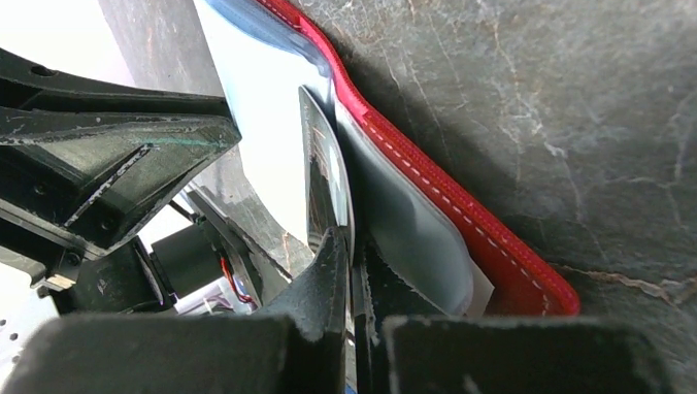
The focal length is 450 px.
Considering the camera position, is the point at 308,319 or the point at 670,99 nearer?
the point at 670,99

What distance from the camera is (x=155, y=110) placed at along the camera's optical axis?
0.624ft

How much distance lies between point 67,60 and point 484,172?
0.68 meters

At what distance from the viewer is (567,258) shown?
8.2cm

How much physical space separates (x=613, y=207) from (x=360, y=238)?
0.07m

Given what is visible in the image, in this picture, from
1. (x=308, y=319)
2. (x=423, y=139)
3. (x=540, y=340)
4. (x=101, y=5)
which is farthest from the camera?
(x=101, y=5)

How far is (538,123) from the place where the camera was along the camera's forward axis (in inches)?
2.92

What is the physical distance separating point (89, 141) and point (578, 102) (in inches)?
6.88

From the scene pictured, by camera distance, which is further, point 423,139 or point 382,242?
point 382,242

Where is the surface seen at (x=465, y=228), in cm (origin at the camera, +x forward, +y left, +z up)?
(9.5, -2.5, -0.7)

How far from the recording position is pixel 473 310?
10.0 cm

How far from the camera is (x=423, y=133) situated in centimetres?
10.2

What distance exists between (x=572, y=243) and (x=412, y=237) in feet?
0.13

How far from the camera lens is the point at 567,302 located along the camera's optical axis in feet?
0.27

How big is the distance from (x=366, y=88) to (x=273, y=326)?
8.9 cm

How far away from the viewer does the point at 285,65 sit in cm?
12.9

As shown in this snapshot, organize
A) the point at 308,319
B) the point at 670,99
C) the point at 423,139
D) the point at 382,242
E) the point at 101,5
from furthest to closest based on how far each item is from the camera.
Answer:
the point at 101,5 > the point at 382,242 > the point at 423,139 > the point at 308,319 > the point at 670,99

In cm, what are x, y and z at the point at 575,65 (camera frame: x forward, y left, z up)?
(6.4, -3.3, 1.9)

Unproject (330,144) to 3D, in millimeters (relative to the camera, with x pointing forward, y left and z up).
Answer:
(126, 5, 15)

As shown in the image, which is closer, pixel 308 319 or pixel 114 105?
pixel 308 319

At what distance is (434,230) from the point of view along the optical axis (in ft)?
0.33

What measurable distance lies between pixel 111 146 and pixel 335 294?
0.14m

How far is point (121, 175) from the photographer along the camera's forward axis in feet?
0.62
